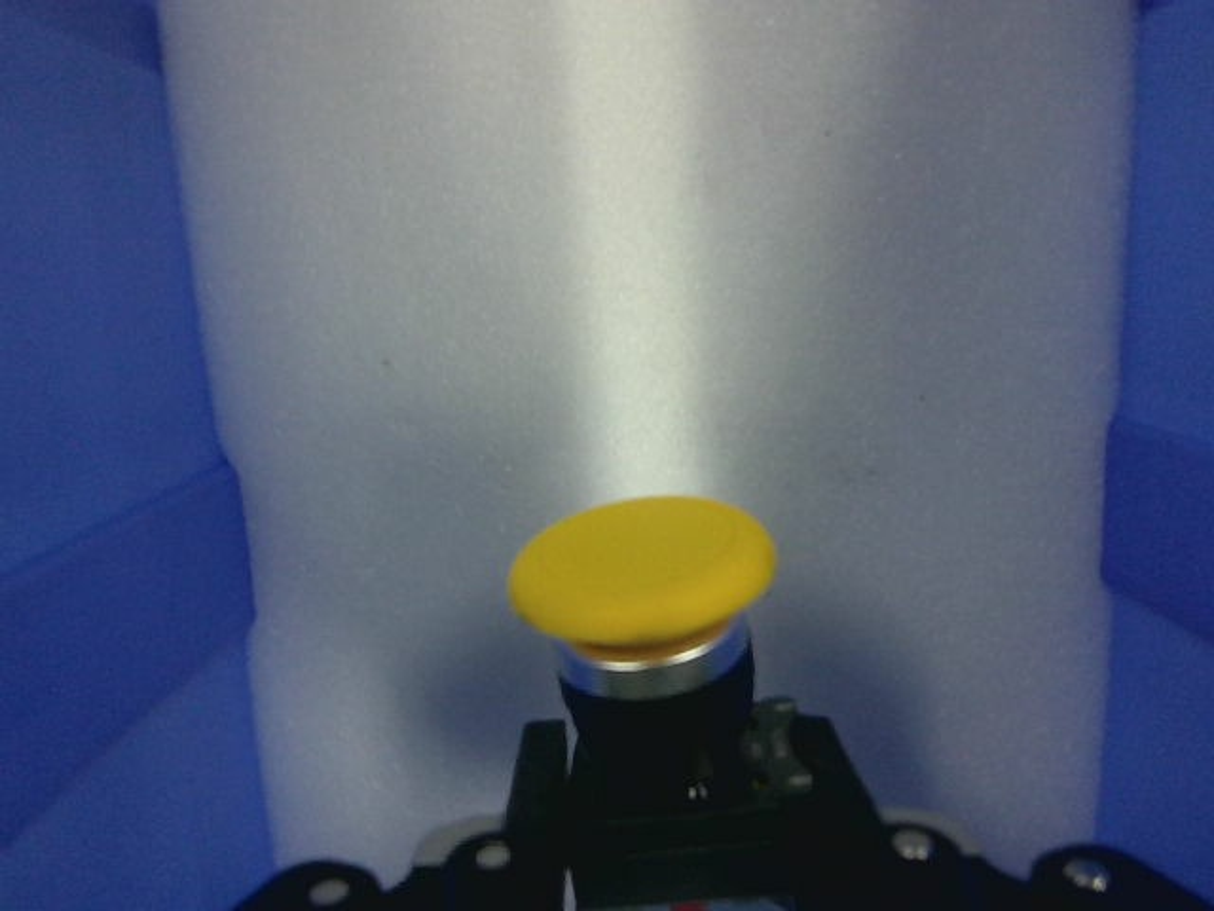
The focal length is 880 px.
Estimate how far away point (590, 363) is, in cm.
16.9
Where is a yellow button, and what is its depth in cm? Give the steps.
Pixel: (651, 570)
Opposite edges: (511, 572), (772, 572)
Apparent size = 772 − 511 = 261 px
Actual size ≈ 4.2 cm
Distance from the camera = focal length × actual size / apparent size = 880 × 4.2 / 261 = 14.2 cm
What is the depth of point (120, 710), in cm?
13.5
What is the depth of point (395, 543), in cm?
17.6
